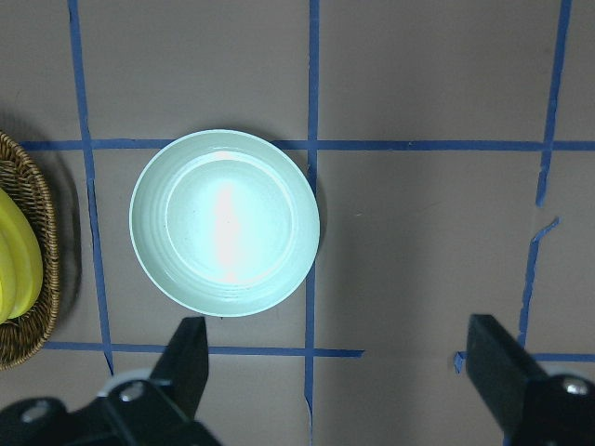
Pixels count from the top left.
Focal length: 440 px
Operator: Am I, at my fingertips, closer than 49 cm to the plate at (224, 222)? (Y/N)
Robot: Y.
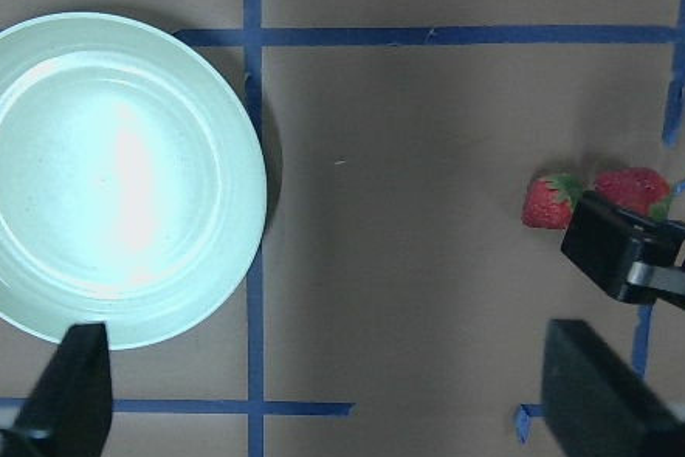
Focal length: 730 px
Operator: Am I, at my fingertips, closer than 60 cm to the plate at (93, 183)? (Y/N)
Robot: Y.
